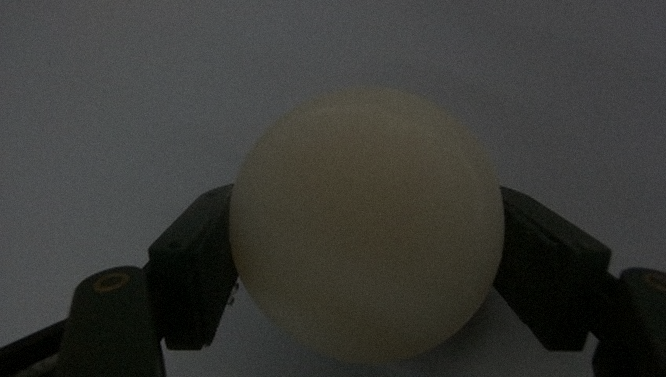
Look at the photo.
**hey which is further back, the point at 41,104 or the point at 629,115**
the point at 41,104

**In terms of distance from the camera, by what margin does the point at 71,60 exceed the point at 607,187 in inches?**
about 1.5 in

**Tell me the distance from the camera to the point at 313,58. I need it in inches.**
about 4.4 in

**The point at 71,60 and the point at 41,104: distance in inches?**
about 0.9 in

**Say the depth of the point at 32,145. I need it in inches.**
about 5.4 in

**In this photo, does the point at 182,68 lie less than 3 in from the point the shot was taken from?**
no

